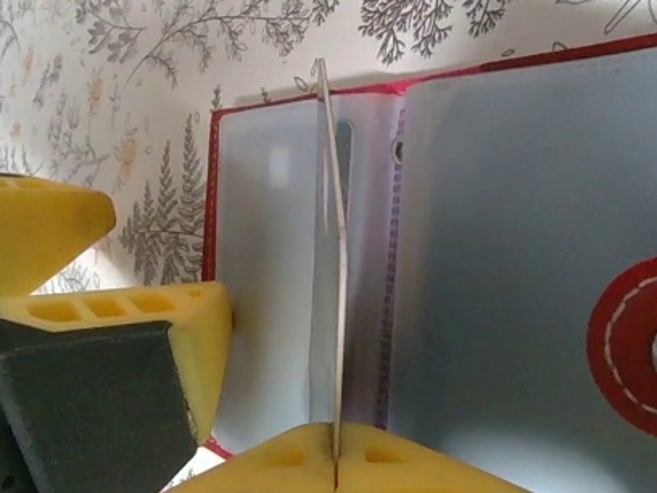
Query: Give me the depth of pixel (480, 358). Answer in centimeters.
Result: Roughly 12.0 centimeters.
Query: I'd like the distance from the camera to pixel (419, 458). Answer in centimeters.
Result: Around 7.9 centimeters.
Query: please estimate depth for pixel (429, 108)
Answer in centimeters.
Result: It's about 13.1 centimeters away.
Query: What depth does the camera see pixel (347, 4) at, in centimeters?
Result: Close to 16.4 centimeters.
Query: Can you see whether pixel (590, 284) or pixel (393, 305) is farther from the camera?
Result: I'd go with pixel (393, 305).
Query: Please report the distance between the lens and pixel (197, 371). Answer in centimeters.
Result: It's 14.9 centimeters away.
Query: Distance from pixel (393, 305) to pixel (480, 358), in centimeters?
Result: They're about 2.4 centimeters apart.
